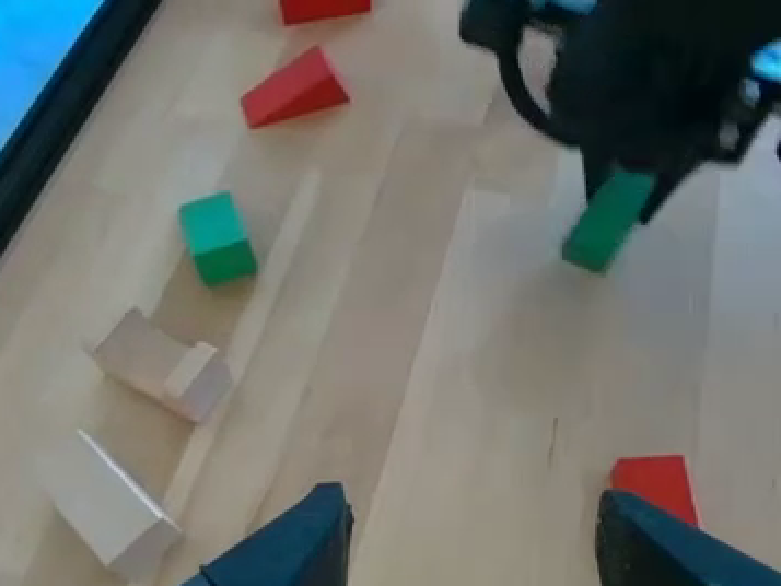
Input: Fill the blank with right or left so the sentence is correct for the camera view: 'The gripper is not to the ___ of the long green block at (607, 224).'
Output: Right.
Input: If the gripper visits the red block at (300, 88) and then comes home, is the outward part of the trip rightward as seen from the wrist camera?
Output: No.
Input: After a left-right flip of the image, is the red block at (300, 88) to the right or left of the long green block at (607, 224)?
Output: Right.
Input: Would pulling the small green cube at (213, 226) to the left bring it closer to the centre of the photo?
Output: No.
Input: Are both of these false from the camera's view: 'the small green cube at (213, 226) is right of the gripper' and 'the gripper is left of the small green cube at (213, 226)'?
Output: Yes.
